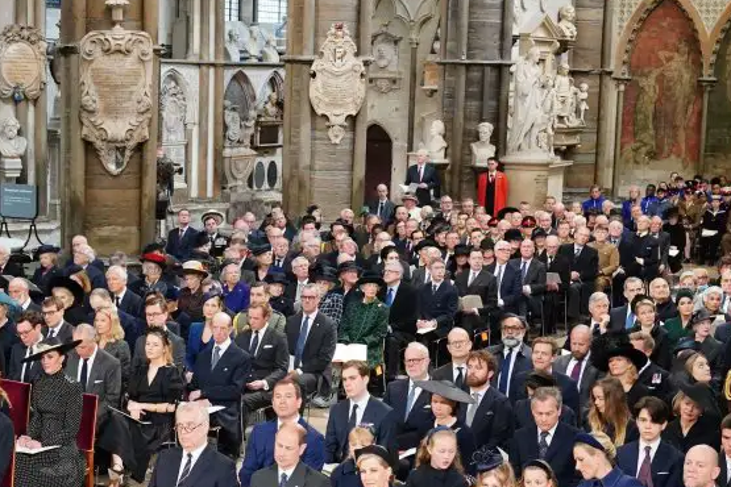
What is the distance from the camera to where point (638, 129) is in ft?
107

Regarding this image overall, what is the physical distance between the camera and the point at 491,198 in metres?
24.8

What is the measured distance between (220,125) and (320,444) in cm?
2088

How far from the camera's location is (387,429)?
30.7 feet

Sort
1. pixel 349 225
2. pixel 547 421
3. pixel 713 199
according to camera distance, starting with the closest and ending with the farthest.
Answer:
pixel 547 421 < pixel 349 225 < pixel 713 199

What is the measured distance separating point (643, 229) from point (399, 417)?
10.6 meters

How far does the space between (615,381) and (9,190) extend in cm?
1206

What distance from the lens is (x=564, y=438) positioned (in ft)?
29.0

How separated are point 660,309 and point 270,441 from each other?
5.58 meters

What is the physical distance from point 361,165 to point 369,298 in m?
8.26

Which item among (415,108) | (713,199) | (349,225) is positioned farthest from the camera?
(415,108)

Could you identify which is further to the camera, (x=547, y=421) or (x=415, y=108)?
(x=415, y=108)

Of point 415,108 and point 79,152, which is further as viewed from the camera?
point 415,108

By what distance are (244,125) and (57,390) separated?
841 inches

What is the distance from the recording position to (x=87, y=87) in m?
15.5

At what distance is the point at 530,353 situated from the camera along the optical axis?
1205cm

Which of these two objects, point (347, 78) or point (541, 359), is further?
point (347, 78)

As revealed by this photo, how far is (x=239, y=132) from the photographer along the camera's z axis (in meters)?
30.5

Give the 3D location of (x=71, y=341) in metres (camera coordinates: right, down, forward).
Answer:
(-2.24, 0.75, 10.69)

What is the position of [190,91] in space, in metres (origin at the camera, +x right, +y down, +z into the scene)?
(-3.50, -3.03, 28.34)

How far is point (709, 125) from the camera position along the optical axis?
31686mm

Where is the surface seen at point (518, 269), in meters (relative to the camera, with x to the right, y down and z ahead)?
(1.74, 0.30, 16.45)

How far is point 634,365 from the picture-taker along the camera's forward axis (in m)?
10.1
